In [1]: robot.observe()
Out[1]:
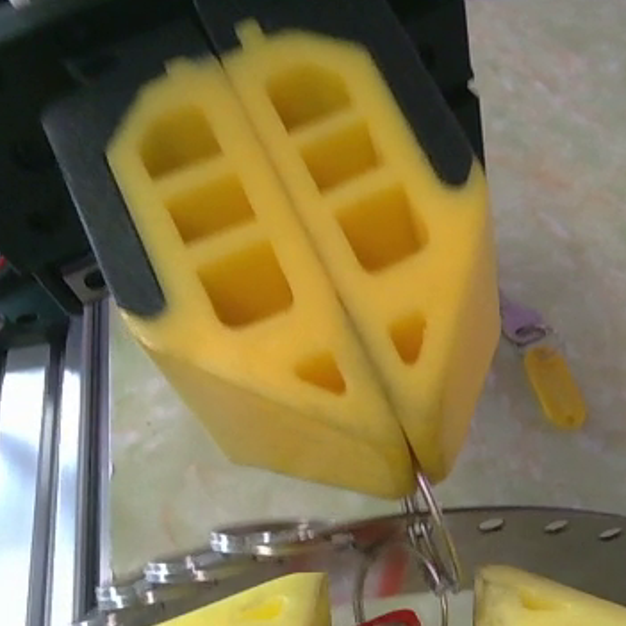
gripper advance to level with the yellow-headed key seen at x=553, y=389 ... 0.242m
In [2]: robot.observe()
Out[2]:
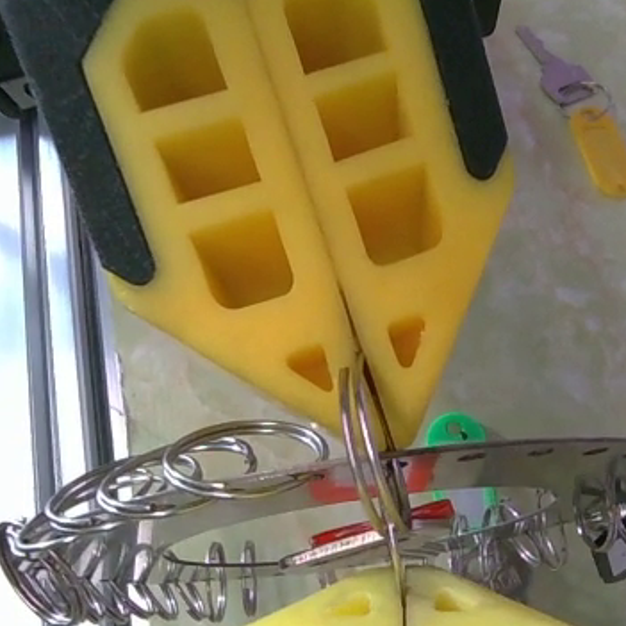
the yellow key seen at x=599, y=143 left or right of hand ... right
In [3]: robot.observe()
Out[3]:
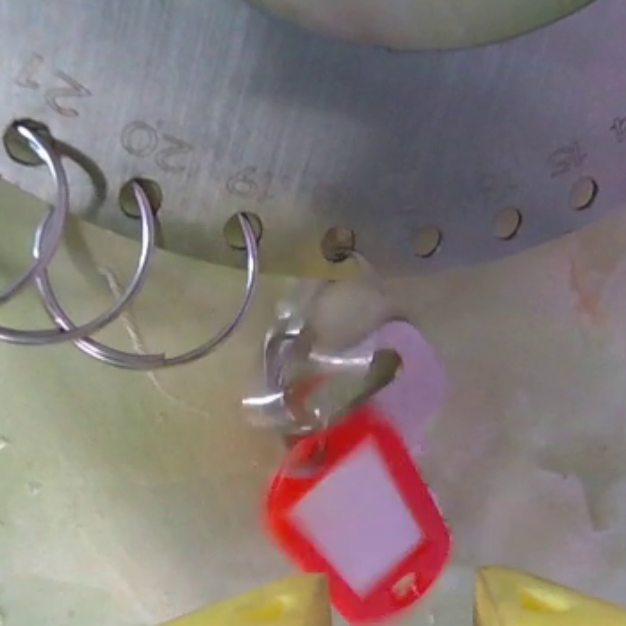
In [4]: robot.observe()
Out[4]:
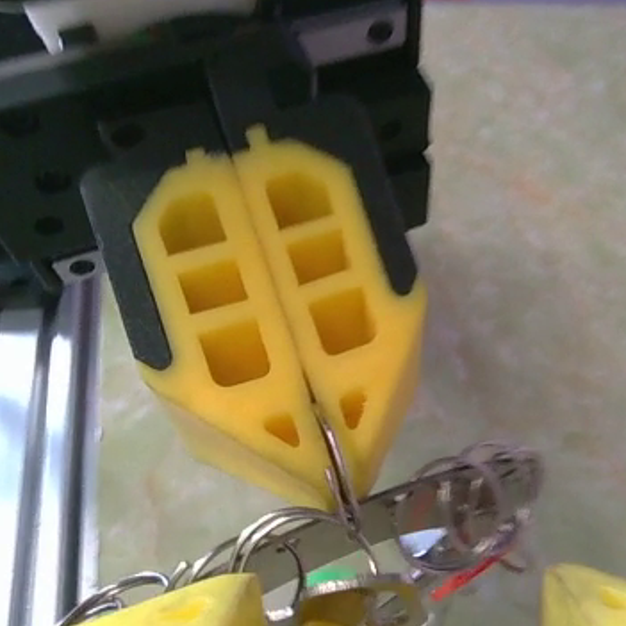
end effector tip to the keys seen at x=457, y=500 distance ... 0.035m
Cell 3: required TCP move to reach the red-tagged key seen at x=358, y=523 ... 0.006m left, 0.004m up, 0.011m forward
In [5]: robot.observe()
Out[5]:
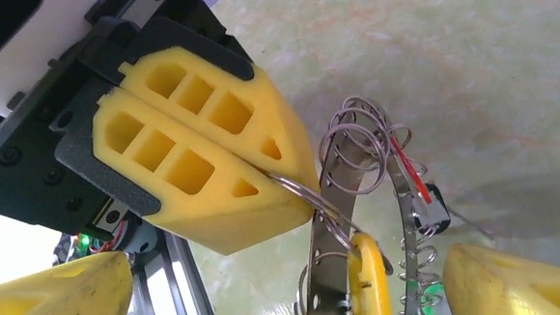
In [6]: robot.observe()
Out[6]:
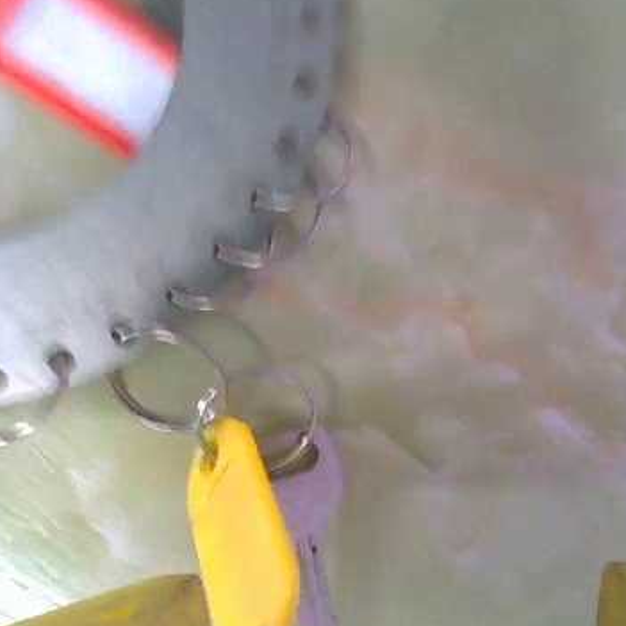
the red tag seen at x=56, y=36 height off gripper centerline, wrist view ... 0.068m up
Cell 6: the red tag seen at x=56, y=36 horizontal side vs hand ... left
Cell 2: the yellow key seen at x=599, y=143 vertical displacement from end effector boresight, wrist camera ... 0.018m up
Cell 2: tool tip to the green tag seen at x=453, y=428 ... 0.156m
